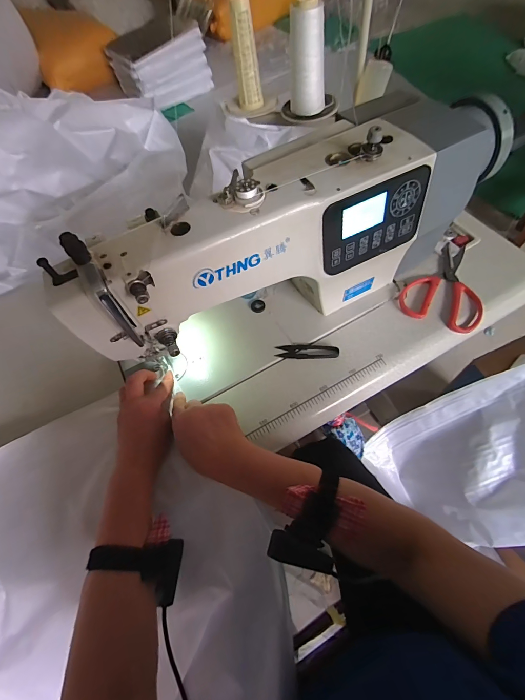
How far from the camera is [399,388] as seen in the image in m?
1.277

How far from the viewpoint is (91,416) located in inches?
18.67

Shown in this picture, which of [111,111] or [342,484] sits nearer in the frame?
[342,484]

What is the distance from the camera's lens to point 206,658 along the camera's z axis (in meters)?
0.367

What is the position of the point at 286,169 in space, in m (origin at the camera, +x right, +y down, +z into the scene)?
(0.029, -0.216, 0.387)

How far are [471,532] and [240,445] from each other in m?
0.588

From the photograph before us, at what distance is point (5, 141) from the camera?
762mm

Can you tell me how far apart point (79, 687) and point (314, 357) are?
17.27 inches

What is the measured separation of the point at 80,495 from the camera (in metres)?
0.442

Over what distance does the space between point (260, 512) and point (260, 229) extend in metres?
0.343

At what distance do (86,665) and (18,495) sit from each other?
241mm

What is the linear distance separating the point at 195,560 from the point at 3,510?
0.265 m

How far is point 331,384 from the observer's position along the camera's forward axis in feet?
1.598

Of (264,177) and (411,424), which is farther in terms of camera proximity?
(411,424)

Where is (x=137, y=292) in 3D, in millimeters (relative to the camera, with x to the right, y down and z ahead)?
(-124, -57, 320)

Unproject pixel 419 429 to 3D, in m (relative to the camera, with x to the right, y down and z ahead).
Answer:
(0.347, 0.177, 0.717)

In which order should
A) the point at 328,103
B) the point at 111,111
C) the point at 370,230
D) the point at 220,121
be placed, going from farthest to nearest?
the point at 220,121 → the point at 111,111 → the point at 328,103 → the point at 370,230

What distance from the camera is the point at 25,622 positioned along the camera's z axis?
41.0 centimetres

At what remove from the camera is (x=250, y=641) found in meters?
0.379

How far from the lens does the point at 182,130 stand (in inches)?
93.69

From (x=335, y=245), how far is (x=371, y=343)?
18.2 cm

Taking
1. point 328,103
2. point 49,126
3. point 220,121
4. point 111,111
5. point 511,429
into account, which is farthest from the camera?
point 220,121

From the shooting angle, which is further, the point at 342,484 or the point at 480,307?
the point at 480,307
